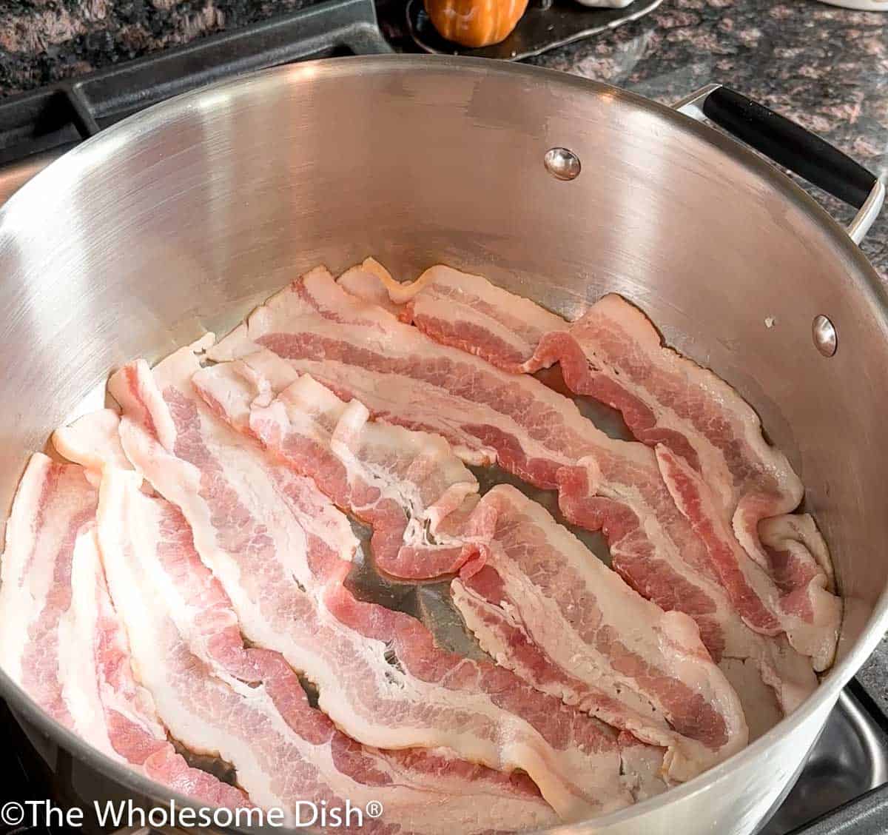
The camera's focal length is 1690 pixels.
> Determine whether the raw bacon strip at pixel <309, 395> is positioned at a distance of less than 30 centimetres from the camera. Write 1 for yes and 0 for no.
0
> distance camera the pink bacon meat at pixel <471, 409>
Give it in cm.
Approximately 56.5 centimetres.
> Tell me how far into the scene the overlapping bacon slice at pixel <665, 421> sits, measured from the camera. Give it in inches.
It's roughly 21.9 inches from the lens.
